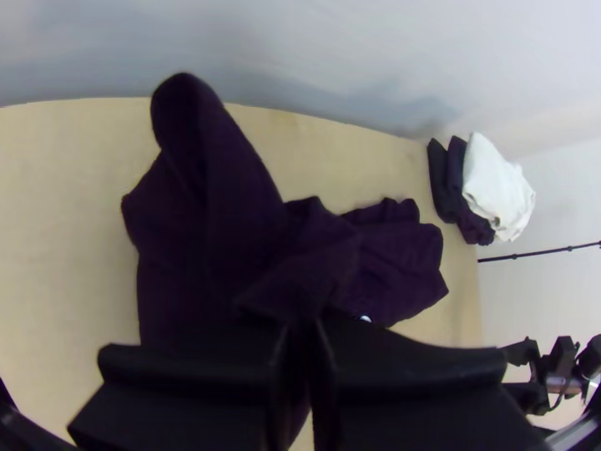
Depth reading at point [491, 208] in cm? Around 53.1 cm.
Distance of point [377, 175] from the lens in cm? Around 44.7 cm.
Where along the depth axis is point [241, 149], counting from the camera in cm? Approximately 13.8 cm.
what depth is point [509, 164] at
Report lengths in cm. Looks like 54.9 cm.
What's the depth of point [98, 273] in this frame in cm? 19.3 cm from the camera.
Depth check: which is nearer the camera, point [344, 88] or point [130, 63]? Point [130, 63] is closer.
